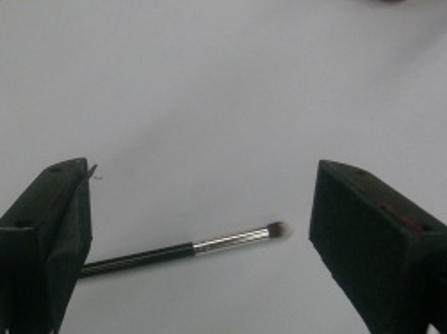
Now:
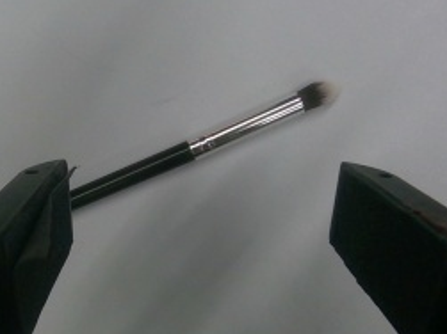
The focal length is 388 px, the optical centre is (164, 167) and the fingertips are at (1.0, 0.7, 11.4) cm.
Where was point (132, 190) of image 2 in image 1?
[146, 268]
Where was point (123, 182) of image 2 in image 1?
[141, 261]
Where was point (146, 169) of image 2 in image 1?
[160, 255]
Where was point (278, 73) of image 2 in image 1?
[255, 212]
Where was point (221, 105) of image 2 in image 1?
[218, 224]
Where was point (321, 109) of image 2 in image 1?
[281, 239]
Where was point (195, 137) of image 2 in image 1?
[197, 240]
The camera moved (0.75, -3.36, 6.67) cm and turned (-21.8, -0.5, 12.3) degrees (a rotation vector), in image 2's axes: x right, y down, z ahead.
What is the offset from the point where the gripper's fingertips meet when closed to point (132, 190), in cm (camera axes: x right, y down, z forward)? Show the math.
In image 1: (146, 268)
Lens distortion: small
With the camera's turn undone = (146, 268) rotated by (21.8, 0.5, -12.3) degrees = (155, 120)
Parallax in y = 120 − 190 = -70 px
Pixels from centre = 120 − 167 = -47 px
Depth = (focal length × move down − pixels from centre × move ahead) ÷ parallax = (388 × (-3.36) − (-47) × 6.67) ÷ (-70) = (-1303.68 − (-313.49)) ÷ (-70) = -990.19 ÷ (-70) = 14.1 cm
Right of the camera = (x − centre x) × depth ÷ focal length = (132 − 164) × 14.1 ÷ 388 = -1.2 cm
Down from the camera = (y − centre y) × depth ÷ focal length = (190 − 167) × 14.1 ÷ 388 = 0.8 cm
From the fingertips = (right, down, depth) − fingertips = (-1.2, 0.8, 14.1) − (1.0, 0.7, 11.4) = (-2.2, 0.1, 2.7) cm
Between the fingers? no
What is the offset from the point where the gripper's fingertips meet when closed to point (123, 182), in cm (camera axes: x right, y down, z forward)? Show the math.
In image 1: (141, 261)
Lens distortion: small
With the camera's turn undone = (141, 261) rotated by (21.8, 0.5, -12.3) degrees = (149, 115)
Parallax in y = 115 − 182 = -67 px
Pixels from centre = 115 − 167 = -52 px
Depth = (focal length × move down − pixels from centre × move ahead) ÷ parallax = (388 × (-3.36) − (-52) × 6.67) ÷ (-67) = (-1303.68 − (-346.84)) ÷ (-67) = -956.84 ÷ (-67) = 14.3 cm
Right of the camera = (x − centre x) × depth ÷ focal length = (123 − 164) × 14.3 ÷ 388 = -1.5 cm
Down from the camera = (y − centre y) × depth ÷ focal length = (182 − 167) × 14.3 ÷ 388 = 0.6 cm
From the fingertips = (right, down, depth) − fingertips = (-1.5, 0.6, 14.3) − (1.0, 0.7, 11.4) = (-2.5, -0.1, 2.9) cm
Between the fingers? no
